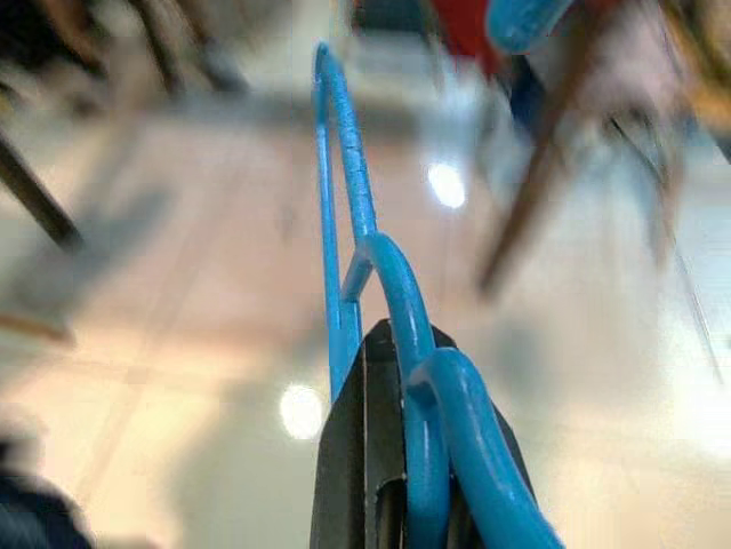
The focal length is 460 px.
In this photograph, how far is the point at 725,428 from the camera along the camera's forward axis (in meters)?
0.77

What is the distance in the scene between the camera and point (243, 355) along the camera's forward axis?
88.2 centimetres

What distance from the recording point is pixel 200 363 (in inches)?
34.35

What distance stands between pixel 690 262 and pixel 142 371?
3.645 ft

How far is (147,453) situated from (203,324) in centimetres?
24.9

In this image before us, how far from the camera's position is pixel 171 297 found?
0.96 meters

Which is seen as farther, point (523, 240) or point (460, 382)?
point (523, 240)

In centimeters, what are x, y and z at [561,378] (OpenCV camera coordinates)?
(35.3, 19.2, 81.6)

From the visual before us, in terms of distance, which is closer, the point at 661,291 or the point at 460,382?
the point at 460,382

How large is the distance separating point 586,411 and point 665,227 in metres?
0.50

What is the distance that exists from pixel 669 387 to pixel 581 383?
154 mm

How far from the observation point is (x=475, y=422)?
0.06 m

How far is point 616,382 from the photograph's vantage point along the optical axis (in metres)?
0.81

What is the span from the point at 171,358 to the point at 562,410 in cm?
71.7

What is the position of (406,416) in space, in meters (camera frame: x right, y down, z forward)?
(0.007, 0.023, 0.071)

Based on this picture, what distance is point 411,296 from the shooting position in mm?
86

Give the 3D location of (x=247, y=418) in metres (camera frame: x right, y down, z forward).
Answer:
(-0.204, 0.262, 0.816)

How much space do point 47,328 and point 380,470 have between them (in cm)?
106.8

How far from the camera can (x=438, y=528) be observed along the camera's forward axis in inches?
2.47

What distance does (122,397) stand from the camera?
2.730 ft
